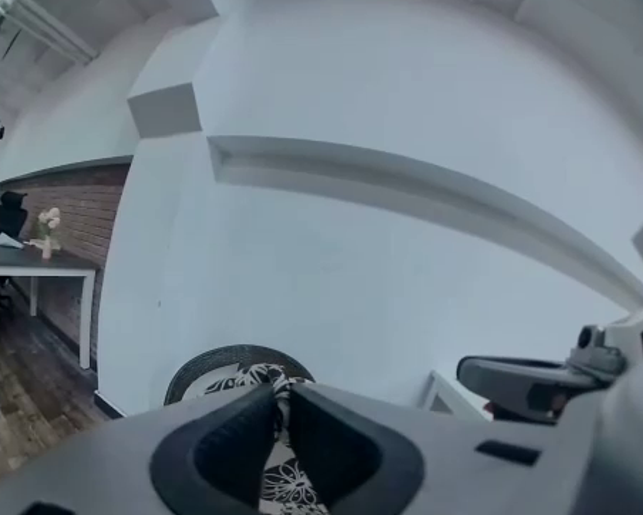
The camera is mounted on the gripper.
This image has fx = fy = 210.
Is the spot at pixel (386, 370) in excess of 1 metre from the lens? Answer in JSON. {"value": false}
How much is the distance from the spot at pixel (460, 266) to the spot at pixel (130, 366), in metres? A rough figure will do. Answer in JSON. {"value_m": 1.49}
i need the depth for the spot at pixel (369, 96)
Give it in metres. A rough figure will do. Answer in JSON. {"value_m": 0.75}
How distant is the spot at pixel (323, 124) from the spot at pixel (386, 370), in metres? A rough figure will do. Answer in JSON. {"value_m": 0.97}
Camera distance of the spot at pixel (172, 211), in metres? A rough figure will do. Answer in JSON. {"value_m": 0.70}
distance camera the spot at pixel (323, 124)
Give it in metres. A rough figure will do. Answer in JSON. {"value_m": 0.74}
